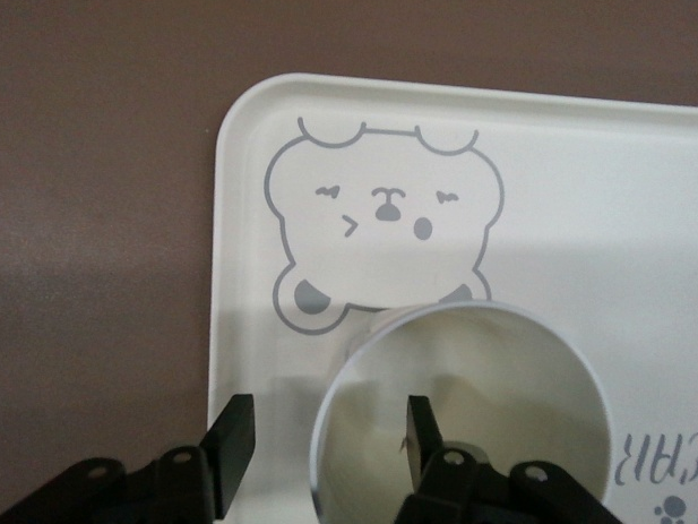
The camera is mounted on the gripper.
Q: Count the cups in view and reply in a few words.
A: One cup
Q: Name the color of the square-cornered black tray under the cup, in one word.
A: White
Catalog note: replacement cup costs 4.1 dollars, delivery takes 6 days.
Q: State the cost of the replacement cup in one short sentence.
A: The replacement cup costs 4.1 dollars.
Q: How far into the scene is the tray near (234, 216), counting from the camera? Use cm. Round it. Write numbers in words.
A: eighteen centimetres
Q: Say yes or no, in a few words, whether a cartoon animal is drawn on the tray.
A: Yes, there is one.
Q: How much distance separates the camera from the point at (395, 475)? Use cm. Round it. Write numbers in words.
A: seventeen centimetres
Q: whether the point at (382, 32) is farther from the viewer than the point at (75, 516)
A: yes
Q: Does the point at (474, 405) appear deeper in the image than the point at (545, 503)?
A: yes
